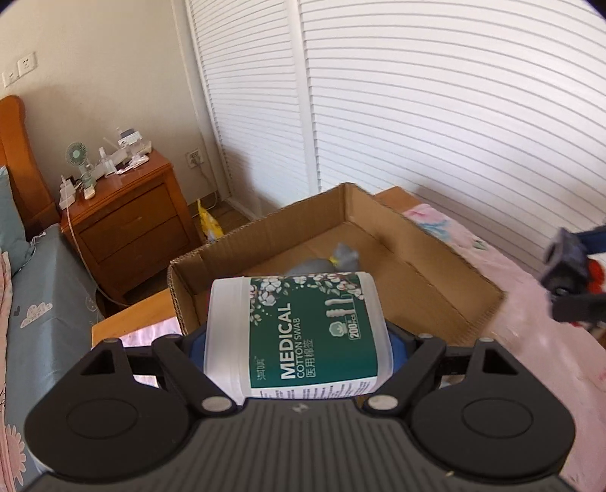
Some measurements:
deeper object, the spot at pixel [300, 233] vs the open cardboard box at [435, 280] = the spot at pixel [300, 233]
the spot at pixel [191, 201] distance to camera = 143.7 cm
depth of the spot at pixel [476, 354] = 7.8 cm
